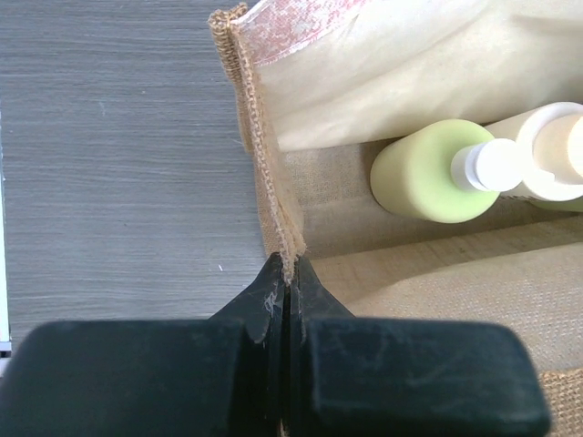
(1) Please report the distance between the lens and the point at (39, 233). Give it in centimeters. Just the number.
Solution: 35.9
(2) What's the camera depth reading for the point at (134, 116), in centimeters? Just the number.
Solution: 35.2
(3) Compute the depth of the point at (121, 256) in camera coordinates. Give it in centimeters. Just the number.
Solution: 36.2
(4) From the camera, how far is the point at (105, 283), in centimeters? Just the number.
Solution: 36.4
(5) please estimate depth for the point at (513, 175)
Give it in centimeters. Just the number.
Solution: 19.8
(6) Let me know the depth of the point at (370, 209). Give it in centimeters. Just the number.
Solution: 35.7
